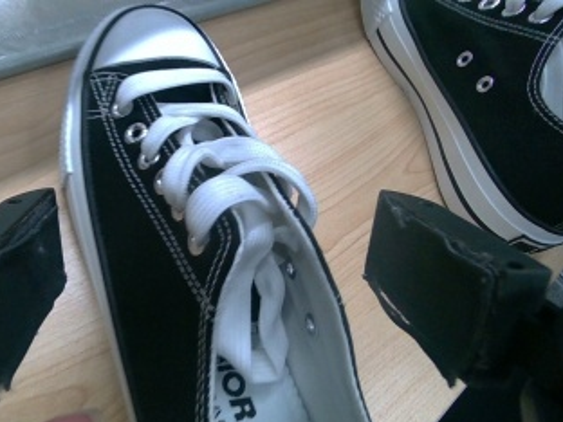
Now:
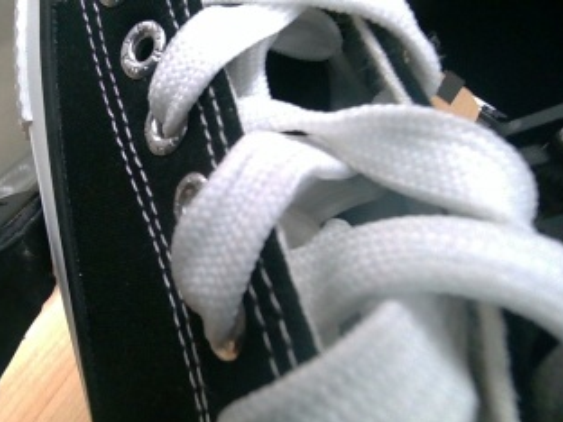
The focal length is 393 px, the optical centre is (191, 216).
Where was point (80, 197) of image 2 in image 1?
moved
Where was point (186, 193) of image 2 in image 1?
moved
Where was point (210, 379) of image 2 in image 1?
moved
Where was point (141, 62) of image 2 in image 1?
moved
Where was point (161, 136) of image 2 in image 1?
moved
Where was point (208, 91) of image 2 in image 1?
moved
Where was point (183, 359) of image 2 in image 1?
moved
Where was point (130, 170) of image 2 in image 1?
moved
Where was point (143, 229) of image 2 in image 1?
moved
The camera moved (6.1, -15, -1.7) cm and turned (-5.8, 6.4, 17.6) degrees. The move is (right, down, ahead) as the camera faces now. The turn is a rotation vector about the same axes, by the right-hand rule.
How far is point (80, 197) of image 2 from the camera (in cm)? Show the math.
Same point in image 1: it moved, so can't triangulate
Depth ≈ 7.9 cm
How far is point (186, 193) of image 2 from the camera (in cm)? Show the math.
Same point in image 1: it moved, so can't triangulate
Depth ≈ 6.5 cm
